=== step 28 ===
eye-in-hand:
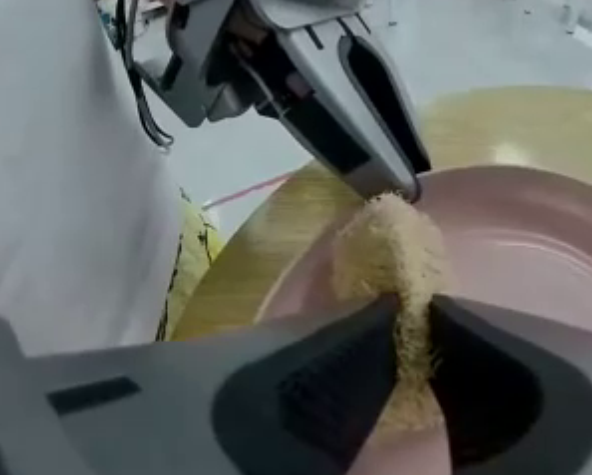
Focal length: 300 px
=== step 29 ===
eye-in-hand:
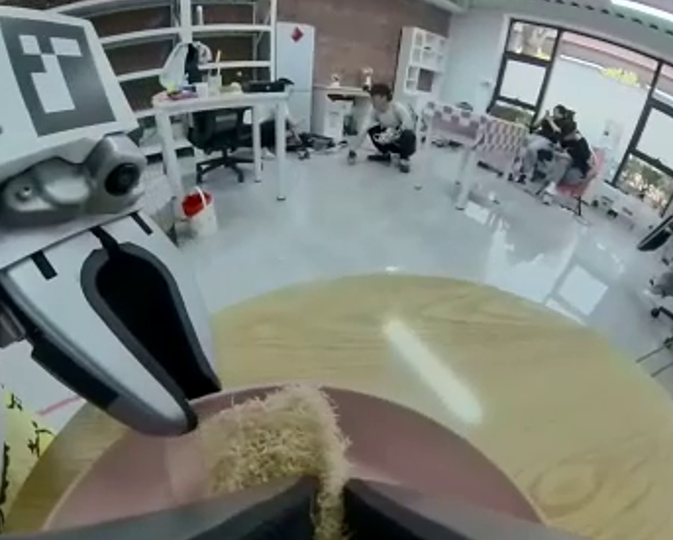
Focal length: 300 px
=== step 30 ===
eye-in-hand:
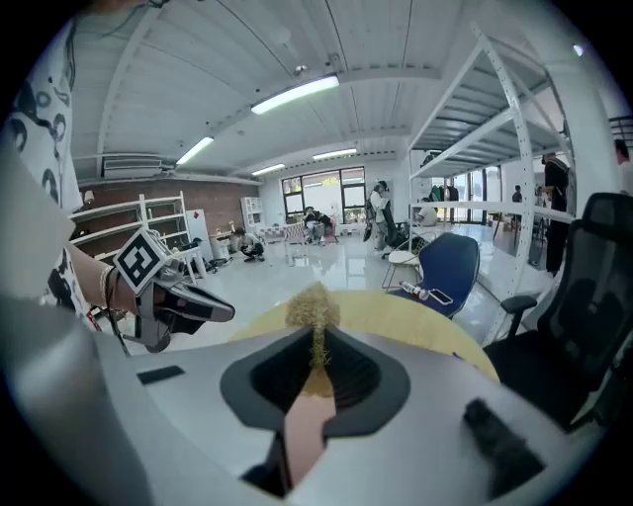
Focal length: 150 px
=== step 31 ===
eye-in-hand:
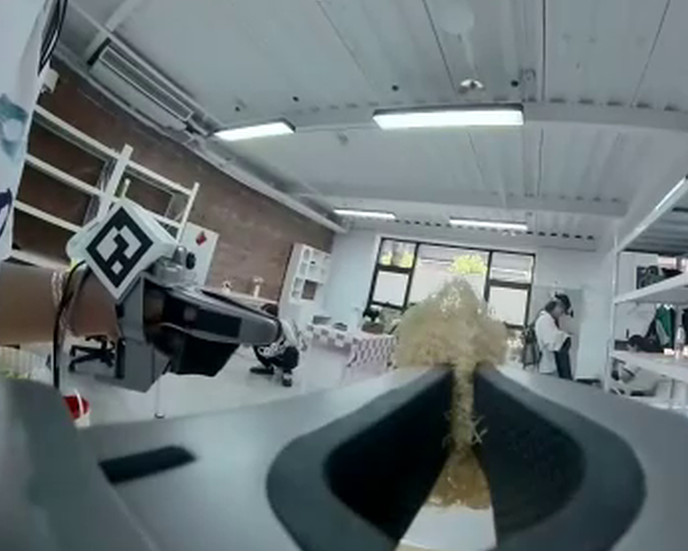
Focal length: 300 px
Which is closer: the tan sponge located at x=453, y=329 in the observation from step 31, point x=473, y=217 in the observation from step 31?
The tan sponge located at x=453, y=329 in the observation from step 31

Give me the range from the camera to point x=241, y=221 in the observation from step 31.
211.7 inches

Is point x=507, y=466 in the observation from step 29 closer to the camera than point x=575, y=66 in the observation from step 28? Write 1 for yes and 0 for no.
1

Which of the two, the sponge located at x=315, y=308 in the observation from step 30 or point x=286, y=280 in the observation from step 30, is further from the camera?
Point x=286, y=280 in the observation from step 30

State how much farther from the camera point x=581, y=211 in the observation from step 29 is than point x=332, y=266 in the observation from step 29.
69.7 inches

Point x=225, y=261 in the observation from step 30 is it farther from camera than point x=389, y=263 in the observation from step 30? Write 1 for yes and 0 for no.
1

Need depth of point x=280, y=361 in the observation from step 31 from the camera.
146.7 inches

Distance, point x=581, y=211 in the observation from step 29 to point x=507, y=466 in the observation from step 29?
189.6 inches

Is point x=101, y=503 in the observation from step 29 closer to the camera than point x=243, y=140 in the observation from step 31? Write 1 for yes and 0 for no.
1

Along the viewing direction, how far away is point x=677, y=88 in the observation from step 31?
35.8 inches

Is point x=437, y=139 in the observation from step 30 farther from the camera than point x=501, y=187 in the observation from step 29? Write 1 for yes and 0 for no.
0

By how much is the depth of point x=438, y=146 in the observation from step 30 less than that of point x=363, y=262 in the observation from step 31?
154.7 inches

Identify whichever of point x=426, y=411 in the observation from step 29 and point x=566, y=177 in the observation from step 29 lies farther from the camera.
Point x=566, y=177 in the observation from step 29

